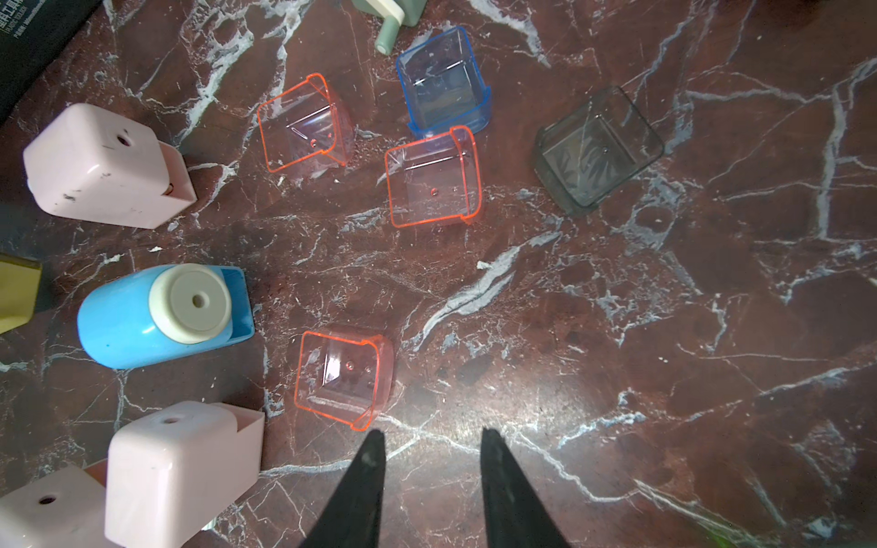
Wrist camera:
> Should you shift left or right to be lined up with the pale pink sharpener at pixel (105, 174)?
left
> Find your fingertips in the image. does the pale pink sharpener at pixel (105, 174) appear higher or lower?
higher
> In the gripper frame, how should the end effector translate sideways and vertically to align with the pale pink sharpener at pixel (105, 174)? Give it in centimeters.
left: 22.2 and up: 4.9
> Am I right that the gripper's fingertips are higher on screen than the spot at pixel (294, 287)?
no
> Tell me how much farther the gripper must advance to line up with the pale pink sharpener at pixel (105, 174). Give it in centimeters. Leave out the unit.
14.8
